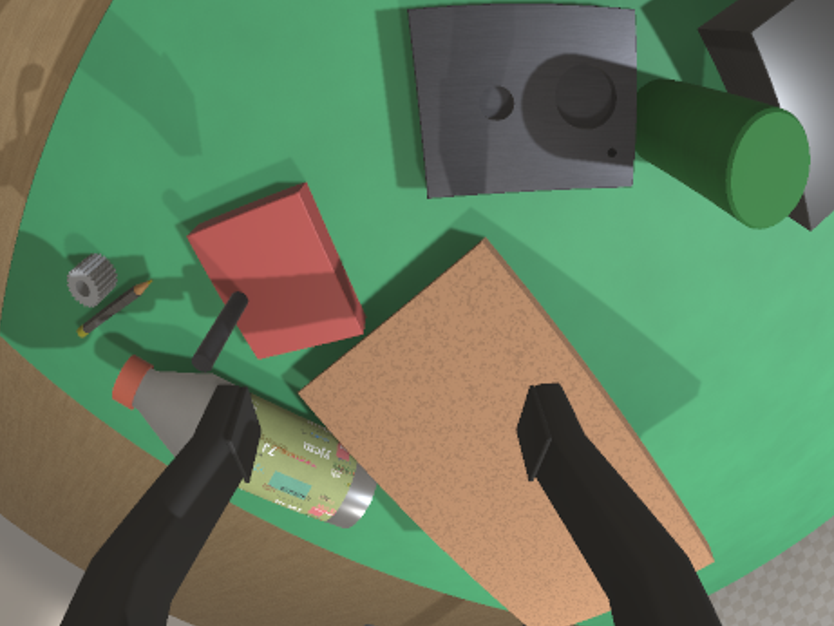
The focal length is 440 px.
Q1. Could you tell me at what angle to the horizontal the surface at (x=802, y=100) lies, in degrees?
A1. 0

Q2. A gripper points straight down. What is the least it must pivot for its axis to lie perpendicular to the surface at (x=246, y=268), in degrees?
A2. 0

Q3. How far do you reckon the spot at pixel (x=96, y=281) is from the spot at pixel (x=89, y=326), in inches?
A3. 2

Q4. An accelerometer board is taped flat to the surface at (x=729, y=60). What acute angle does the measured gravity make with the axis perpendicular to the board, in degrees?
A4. 90

